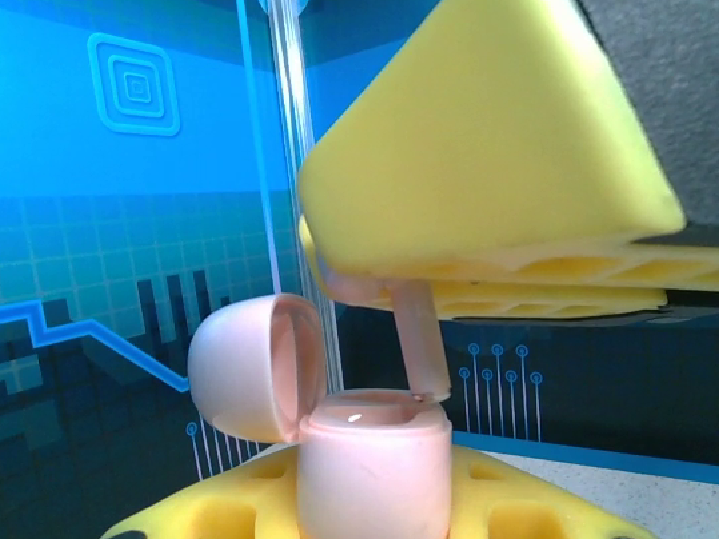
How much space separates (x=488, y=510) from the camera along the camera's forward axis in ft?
0.209

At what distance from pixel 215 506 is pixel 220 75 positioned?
795 mm

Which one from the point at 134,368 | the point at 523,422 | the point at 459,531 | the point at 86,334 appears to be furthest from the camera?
the point at 523,422

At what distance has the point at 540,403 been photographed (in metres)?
0.733

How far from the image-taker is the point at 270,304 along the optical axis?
0.240 ft

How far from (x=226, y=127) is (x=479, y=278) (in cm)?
77.1

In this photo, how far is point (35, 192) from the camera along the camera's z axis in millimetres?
556

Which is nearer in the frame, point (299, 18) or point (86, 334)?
point (86, 334)

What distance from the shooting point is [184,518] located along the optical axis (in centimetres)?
6.3

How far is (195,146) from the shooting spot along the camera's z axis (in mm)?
730

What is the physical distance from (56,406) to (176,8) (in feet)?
1.736

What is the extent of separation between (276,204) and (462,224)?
2.688ft

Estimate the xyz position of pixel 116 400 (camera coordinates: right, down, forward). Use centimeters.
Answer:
(-28.8, 15.6, 61.3)

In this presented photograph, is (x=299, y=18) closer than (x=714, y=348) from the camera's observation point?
No

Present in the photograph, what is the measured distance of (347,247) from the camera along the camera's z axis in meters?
0.061

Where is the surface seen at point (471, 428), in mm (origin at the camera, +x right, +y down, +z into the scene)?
(175, 249, 798)

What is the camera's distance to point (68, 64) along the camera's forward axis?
1.941 feet
